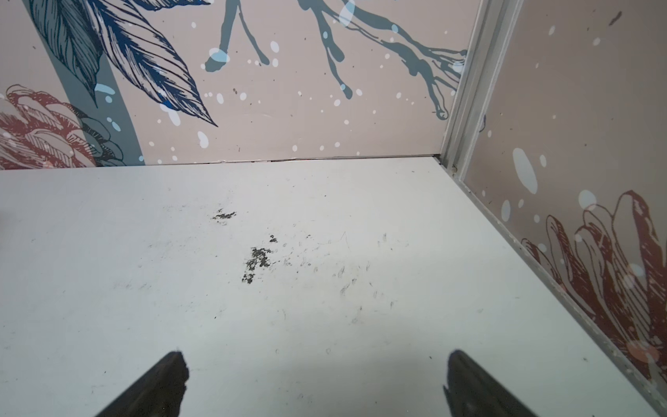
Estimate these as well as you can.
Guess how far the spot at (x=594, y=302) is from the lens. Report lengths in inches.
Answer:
approx. 11.4 inches
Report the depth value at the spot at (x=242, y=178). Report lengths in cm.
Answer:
approx. 40.2 centimetres
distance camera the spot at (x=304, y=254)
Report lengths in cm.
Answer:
approx. 28.5 centimetres
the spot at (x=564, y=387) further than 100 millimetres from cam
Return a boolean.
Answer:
true
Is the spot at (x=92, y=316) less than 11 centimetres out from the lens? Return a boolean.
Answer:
false
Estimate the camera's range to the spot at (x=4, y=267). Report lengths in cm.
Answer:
approx. 24.9 centimetres
